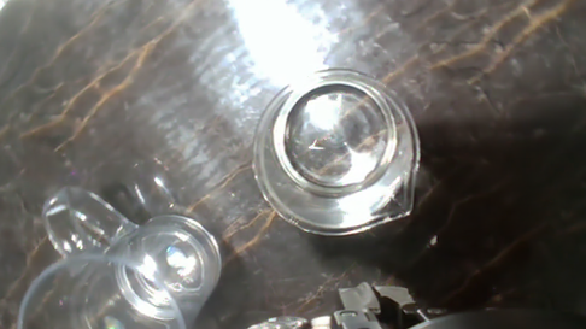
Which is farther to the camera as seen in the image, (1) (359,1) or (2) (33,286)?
(1) (359,1)

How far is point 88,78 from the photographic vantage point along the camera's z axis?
393 millimetres

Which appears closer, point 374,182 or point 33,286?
point 33,286

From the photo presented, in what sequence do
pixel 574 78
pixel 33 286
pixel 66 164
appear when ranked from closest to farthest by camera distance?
pixel 33 286 → pixel 574 78 → pixel 66 164

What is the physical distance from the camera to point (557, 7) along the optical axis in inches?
14.38

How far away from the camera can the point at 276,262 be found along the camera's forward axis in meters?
0.402

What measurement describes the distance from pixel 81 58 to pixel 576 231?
0.370 metres

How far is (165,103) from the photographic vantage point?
392 mm

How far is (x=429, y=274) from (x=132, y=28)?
27.6 centimetres

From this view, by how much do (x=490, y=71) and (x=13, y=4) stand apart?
13.24 inches

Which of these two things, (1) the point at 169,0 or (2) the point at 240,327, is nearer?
(1) the point at 169,0

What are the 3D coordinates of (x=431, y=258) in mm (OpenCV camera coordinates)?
(99, 68, 393)

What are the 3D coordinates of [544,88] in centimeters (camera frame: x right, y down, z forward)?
(16.8, -5.1, 37.2)

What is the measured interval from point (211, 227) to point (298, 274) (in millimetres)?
73

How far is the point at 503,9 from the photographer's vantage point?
1.206 ft

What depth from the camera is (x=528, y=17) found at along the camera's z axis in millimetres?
367

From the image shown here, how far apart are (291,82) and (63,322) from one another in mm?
210

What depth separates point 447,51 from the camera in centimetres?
37.3

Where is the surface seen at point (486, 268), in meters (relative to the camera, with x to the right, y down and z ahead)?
(0.138, 0.074, 0.392)

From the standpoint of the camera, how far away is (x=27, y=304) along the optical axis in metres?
0.280

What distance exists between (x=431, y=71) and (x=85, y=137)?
25.1 cm

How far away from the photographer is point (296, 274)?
40.2 centimetres

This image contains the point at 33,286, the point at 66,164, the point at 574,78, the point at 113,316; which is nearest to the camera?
the point at 33,286
